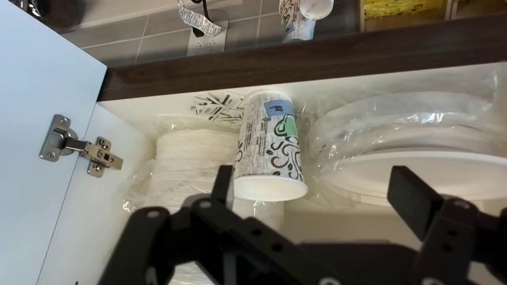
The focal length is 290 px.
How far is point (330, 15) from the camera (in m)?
0.71
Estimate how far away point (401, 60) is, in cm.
29.6
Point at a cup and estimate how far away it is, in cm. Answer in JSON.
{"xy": [269, 143], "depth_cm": 30.3}
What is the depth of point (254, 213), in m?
0.40
